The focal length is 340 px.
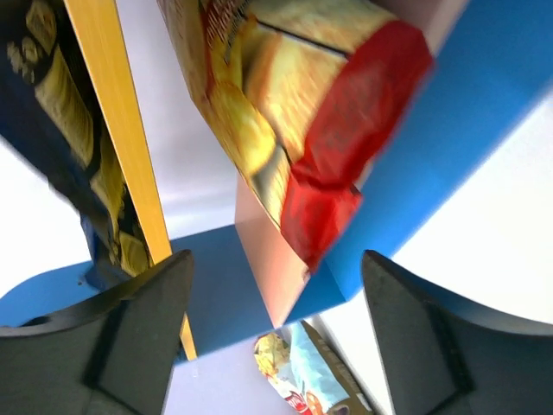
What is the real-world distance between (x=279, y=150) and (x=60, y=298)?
19.11 inches

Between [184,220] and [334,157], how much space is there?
59.7cm

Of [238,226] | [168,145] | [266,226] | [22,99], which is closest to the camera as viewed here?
[22,99]

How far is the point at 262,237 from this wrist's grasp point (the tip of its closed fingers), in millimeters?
310

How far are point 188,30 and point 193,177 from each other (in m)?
0.414

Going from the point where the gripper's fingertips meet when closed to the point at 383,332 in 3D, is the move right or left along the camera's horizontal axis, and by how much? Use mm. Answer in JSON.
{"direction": "right", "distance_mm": 38}

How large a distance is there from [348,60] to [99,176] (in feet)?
0.413

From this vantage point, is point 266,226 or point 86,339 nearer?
point 86,339

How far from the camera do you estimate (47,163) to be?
0.134 meters

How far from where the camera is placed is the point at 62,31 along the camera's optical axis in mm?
133

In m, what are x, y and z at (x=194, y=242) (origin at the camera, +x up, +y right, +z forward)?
(-0.054, -0.146, 0.582)

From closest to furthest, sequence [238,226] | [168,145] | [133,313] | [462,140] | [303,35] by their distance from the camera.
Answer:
[133,313] → [303,35] → [462,140] → [168,145] → [238,226]

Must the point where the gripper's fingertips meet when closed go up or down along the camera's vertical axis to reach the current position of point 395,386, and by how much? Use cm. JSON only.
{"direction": "down", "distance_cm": 3.6}

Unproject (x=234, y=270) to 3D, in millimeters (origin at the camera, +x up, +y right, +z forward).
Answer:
(-98, -76, 566)

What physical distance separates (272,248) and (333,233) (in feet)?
0.787

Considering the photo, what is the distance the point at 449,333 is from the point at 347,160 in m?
0.089

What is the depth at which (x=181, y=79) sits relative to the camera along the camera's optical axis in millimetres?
448

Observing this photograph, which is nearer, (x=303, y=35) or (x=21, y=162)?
(x=303, y=35)

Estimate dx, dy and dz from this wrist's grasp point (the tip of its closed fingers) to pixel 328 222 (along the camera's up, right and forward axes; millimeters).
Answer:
(13, 29, 40)

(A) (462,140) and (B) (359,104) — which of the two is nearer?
(B) (359,104)

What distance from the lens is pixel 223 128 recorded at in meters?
0.220

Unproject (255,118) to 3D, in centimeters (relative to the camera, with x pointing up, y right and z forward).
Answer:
(5.0, -1.3, 18.0)

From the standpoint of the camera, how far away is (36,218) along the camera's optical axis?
543 mm

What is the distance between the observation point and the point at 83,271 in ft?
1.723

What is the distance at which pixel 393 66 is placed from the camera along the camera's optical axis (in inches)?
4.52

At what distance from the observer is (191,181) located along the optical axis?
0.615 metres

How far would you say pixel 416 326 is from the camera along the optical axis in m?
0.089
